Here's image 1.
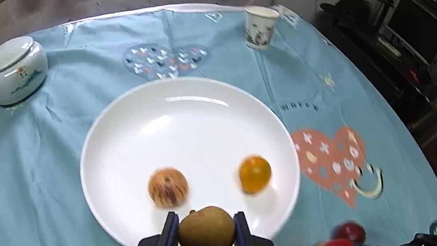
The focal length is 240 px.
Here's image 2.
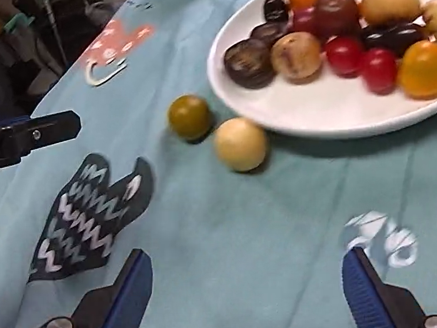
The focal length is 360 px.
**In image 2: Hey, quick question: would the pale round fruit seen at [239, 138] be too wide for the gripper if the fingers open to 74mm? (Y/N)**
N

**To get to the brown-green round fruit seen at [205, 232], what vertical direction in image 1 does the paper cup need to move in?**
down

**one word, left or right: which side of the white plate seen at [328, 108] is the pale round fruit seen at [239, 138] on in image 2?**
left

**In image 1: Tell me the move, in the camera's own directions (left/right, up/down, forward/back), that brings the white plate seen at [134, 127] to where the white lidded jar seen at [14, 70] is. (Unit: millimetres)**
left 220mm, up 102mm and back 24mm

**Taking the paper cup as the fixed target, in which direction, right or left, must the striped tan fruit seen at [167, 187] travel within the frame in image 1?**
right

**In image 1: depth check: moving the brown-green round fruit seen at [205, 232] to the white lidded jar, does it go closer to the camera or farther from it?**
farther

